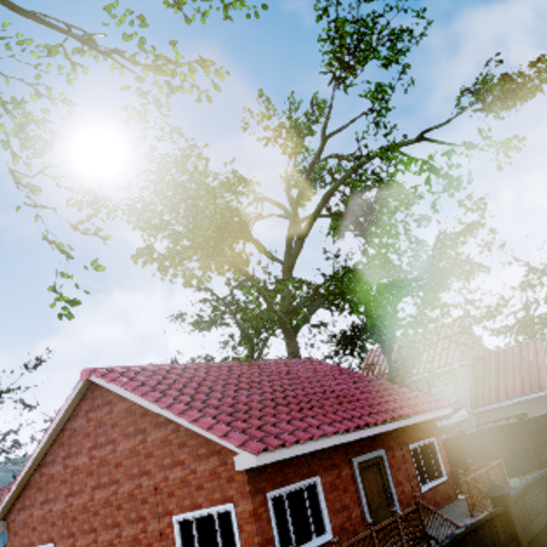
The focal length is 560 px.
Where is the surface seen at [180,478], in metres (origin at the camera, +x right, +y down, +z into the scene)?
(-2.10, 4.74, 14.07)

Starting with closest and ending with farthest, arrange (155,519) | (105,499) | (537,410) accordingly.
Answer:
(155,519)
(105,499)
(537,410)

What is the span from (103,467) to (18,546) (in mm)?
4610

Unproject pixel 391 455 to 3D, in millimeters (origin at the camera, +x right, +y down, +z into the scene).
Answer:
(3673, 5424, 17309)

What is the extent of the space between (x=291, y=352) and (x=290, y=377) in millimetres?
10548

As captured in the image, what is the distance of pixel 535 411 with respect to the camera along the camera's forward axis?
114 ft

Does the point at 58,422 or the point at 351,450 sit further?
the point at 58,422

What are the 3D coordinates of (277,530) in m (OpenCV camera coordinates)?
(0.19, 5.54, 12.93)

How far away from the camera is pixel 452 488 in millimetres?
19449

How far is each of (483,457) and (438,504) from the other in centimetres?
1027

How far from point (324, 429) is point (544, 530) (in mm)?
7232

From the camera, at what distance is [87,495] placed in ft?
53.4

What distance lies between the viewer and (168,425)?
14.5 meters

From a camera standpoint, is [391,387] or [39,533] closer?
[39,533]

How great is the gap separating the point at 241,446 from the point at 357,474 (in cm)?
467

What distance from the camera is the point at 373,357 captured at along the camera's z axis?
44.5 meters

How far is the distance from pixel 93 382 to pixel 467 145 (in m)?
25.0

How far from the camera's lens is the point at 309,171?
30.3m

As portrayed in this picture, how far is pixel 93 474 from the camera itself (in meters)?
16.2

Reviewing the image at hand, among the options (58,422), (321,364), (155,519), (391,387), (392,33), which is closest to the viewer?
(155,519)

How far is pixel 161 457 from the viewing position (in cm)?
1457

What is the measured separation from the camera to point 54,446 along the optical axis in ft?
57.6

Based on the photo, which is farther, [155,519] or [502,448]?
[502,448]
